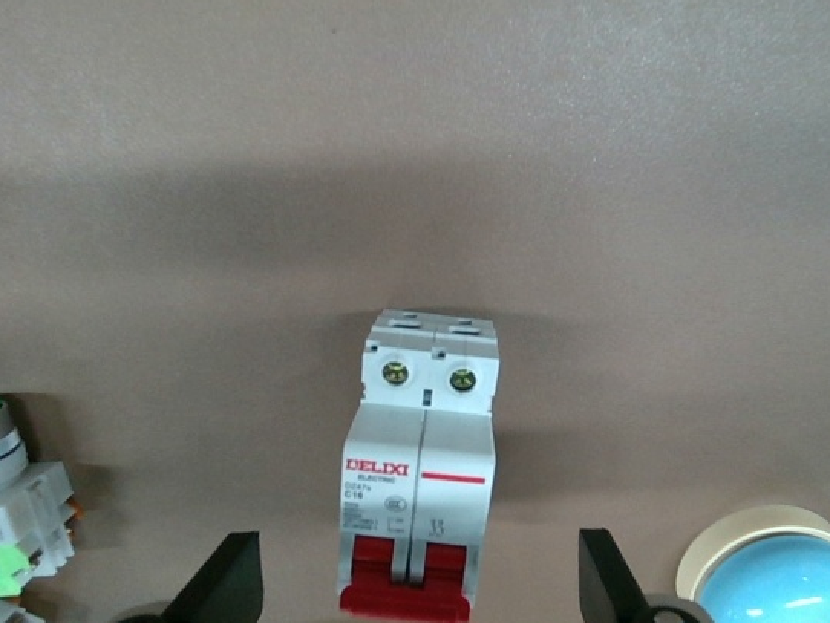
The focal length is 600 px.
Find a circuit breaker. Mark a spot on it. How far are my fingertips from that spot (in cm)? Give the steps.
Where the fingertips would meet: at (419, 545), depth ≈ 16.4 cm
Circuit breaker: at (420, 466), depth ≈ 14.0 cm
Forward = object depth − fingertip depth = 14.0 − 16.4 = -2.4 cm
Right of the fingertips ≈ 0.2 cm
Down from the fingertips ≈ -2.8 cm
Straight-line distance = √(forward² + right² + down²) = √((-2.4)² + 0.2² + (-2.8)²) = 3.7 cm
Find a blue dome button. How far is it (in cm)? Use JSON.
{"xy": [784, 593], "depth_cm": 19.1}
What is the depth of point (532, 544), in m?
0.222
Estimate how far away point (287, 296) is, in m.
0.194
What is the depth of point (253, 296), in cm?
19.4
